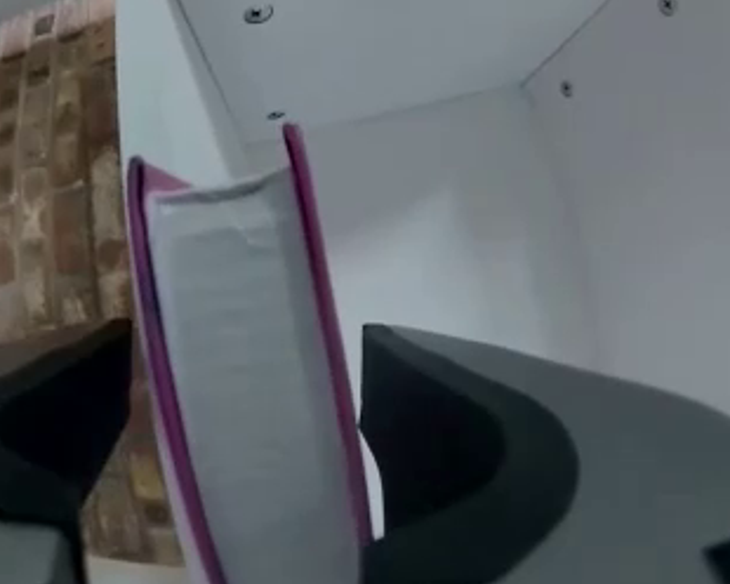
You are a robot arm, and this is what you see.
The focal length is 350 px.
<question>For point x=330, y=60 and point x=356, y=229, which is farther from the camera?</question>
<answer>Point x=356, y=229.</answer>
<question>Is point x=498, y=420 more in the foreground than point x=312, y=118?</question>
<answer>Yep.</answer>
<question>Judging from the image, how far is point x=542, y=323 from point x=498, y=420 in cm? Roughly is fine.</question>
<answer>34 cm.</answer>
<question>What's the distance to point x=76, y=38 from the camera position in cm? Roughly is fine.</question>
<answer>30 cm.</answer>
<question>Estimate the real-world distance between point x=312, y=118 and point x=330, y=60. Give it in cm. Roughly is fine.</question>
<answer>10 cm.</answer>
